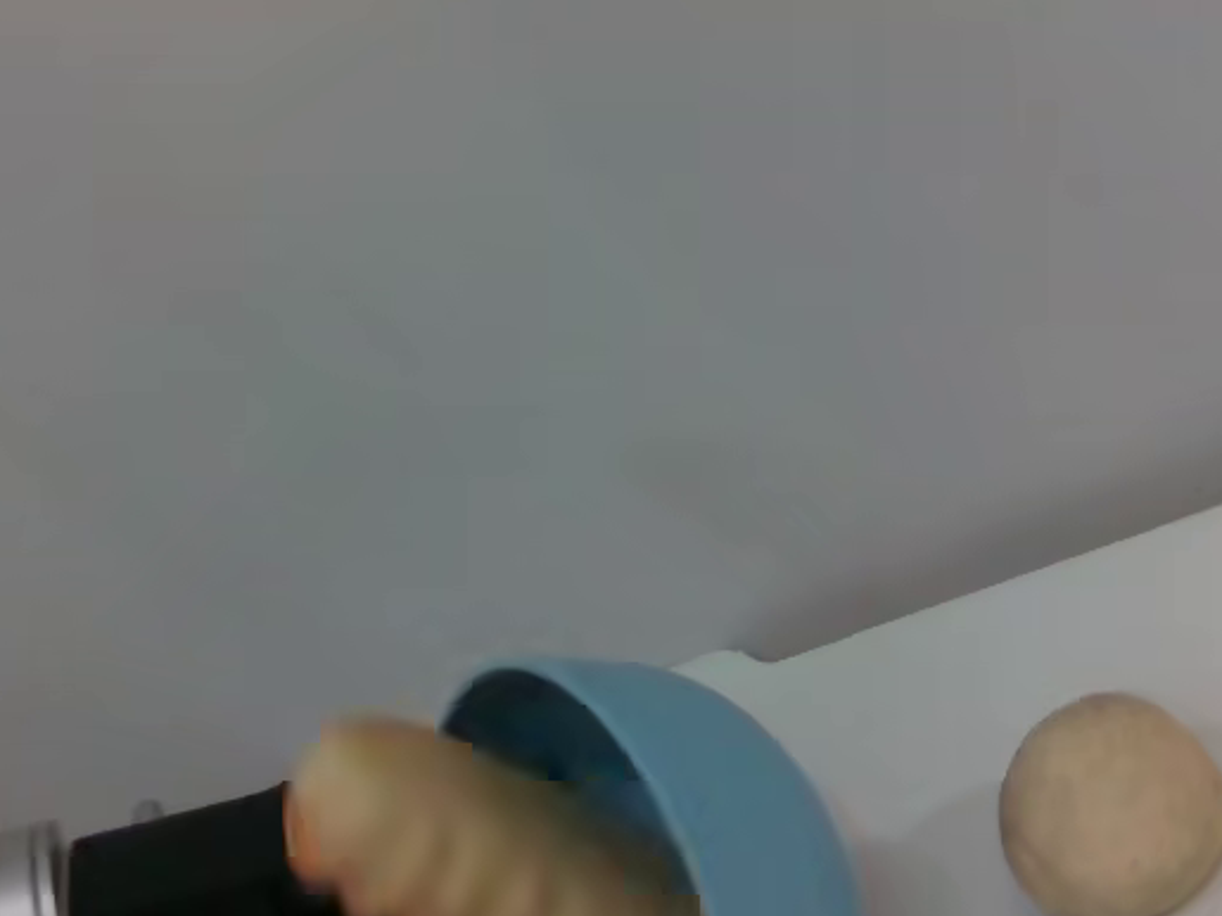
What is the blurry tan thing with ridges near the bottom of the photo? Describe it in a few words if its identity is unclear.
Unclear; a ridged, finger-like tan object
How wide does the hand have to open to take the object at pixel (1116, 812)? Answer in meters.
0.059 meters
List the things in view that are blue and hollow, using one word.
Bowl
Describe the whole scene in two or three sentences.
Most of the view is a plain grey surface, with a white, straight-edged surface at the lower right. A blue bowl-like object is tipped on its side near the bottom, with a blurry, ridged tan object in front of its opening. A round beige object sits at the lower right, and a black object with a silvery piece beside it is at the lower left.
